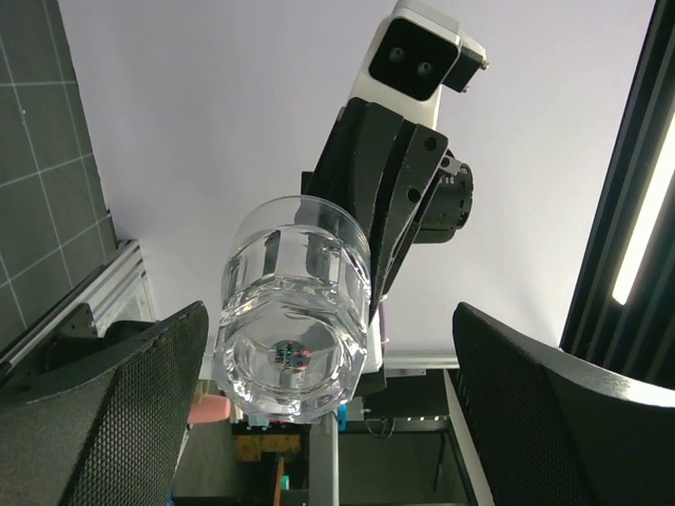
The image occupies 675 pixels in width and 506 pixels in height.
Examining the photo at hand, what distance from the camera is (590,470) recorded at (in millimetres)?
67

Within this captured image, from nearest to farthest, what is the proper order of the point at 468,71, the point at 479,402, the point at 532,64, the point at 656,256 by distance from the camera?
the point at 479,402, the point at 468,71, the point at 532,64, the point at 656,256

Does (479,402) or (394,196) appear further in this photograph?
(394,196)

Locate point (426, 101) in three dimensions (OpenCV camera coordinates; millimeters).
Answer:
(53, -93, 251)

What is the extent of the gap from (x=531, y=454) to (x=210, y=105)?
73.6cm

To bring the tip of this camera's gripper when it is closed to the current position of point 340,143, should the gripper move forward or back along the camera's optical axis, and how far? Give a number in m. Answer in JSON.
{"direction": "forward", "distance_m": 0.088}

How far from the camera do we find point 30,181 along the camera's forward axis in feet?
1.750

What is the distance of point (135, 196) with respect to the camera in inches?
30.51

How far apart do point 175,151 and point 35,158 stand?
0.764 ft

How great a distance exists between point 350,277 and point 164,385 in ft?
0.211

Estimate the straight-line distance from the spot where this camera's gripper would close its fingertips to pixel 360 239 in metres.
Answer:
0.036

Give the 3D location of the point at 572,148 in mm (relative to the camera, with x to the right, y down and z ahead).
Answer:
(424, -195, 745)

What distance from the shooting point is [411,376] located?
3.446 feet

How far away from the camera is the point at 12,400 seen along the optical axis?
0.062 meters

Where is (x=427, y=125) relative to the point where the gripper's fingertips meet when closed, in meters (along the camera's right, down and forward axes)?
(0.058, -0.098, 0.106)

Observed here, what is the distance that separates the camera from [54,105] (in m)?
0.580

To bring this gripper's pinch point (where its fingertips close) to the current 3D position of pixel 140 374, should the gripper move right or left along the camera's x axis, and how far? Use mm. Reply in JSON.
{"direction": "left", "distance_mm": 40}

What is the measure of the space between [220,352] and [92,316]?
65.2 centimetres

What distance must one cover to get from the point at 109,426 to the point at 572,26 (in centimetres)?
82.0

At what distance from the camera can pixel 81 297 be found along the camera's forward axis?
2.082 feet

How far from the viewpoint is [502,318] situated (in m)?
0.906

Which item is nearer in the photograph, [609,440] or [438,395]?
[609,440]

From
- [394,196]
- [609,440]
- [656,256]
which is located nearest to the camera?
[609,440]

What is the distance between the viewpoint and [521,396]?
8.9 centimetres

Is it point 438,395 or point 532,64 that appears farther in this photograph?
point 438,395

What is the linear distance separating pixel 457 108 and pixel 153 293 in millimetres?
706

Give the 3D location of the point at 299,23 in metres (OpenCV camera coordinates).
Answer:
(-0.063, -0.369, 0.654)
